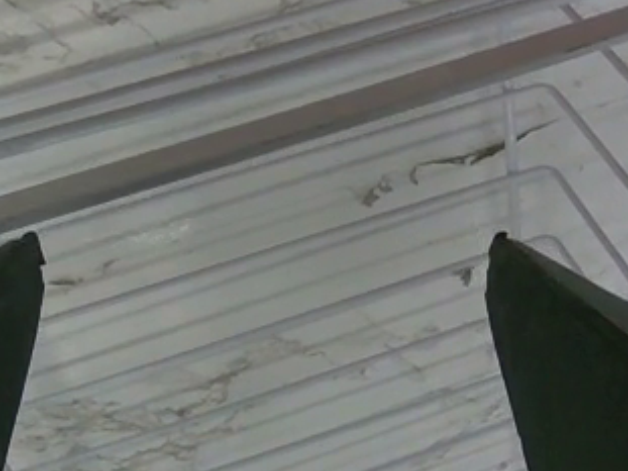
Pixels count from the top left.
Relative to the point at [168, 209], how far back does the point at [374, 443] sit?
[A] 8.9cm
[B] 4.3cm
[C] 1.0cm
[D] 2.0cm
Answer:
[A] 8.9cm
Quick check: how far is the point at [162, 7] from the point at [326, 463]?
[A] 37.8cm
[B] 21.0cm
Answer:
[B] 21.0cm
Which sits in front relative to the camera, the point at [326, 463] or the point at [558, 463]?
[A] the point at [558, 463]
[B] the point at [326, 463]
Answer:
[A] the point at [558, 463]
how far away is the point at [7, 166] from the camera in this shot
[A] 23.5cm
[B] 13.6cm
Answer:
[A] 23.5cm
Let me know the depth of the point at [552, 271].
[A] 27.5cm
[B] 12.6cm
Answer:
[B] 12.6cm
